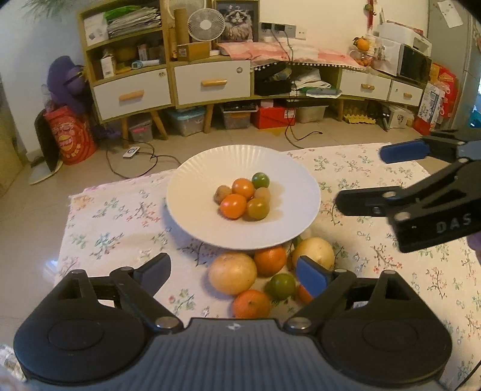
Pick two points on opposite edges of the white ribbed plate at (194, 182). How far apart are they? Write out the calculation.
True size ≈ 20.5 cm
Edges: (166, 197), (320, 197)
Size in the image = 320 - 166 = 154 px
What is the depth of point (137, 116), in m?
0.993
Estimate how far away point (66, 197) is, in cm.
83.7
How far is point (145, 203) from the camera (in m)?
0.334
